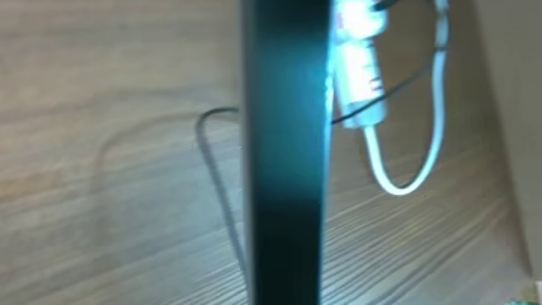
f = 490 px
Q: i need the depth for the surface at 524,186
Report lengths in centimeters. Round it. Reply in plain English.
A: 86 cm from the camera.
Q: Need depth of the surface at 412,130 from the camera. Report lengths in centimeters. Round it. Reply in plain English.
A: Maybe 69 cm.
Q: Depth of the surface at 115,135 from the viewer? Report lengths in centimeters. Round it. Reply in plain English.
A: 42 cm, roughly.
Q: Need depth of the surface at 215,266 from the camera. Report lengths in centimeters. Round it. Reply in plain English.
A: About 46 cm from the camera.
